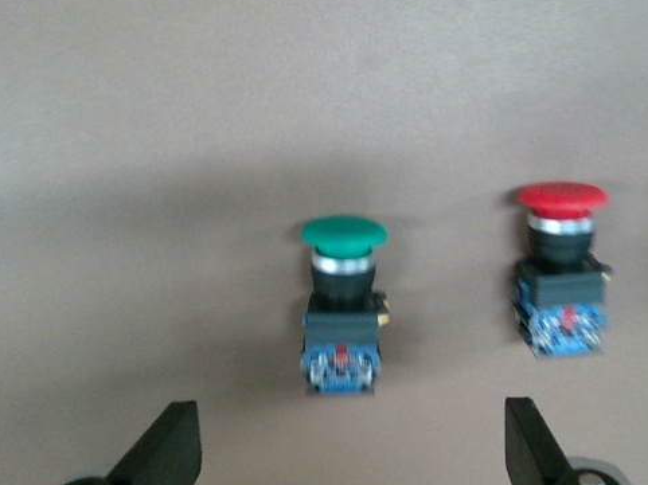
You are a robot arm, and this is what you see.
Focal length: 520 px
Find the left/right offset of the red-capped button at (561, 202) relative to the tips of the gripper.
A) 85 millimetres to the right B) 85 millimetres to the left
A)
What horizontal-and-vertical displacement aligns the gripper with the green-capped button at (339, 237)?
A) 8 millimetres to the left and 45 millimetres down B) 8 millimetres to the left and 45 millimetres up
B)
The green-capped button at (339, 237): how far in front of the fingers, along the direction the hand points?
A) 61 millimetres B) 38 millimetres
A)
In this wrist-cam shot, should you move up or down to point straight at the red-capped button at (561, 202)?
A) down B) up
B)
